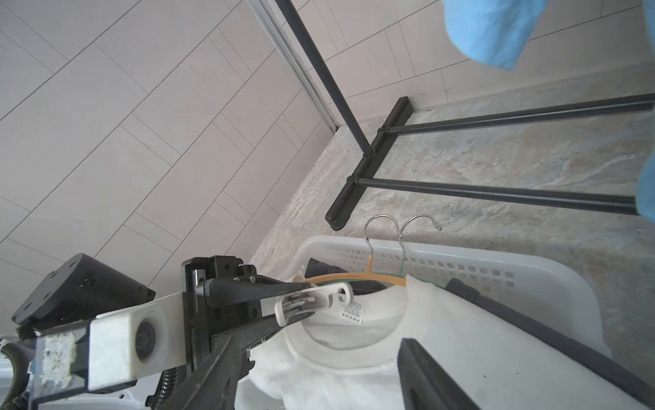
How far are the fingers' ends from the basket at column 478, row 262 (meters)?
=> 0.22m
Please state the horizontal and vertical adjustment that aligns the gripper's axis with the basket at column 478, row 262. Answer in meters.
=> right: 0.17m, down: 0.06m
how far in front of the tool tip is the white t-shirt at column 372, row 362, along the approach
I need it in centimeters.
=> 8cm
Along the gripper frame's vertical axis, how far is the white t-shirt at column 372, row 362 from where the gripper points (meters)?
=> down: 0.13m
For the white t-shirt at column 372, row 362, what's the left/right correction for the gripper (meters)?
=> right: 0.05m
